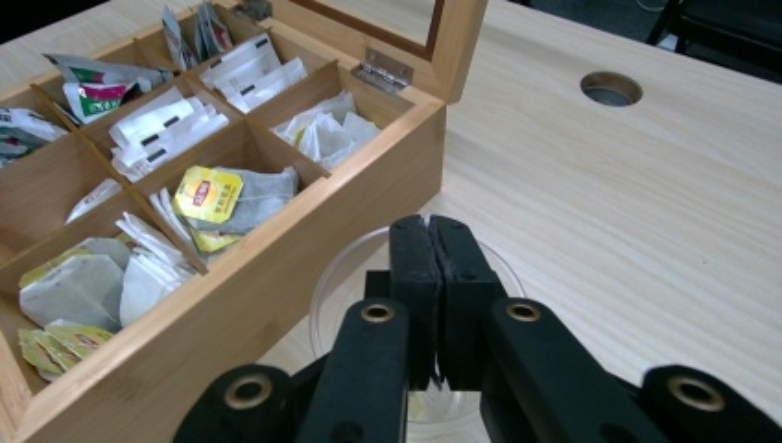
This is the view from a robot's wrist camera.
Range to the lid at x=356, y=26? 248 mm
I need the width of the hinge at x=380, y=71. 18 mm
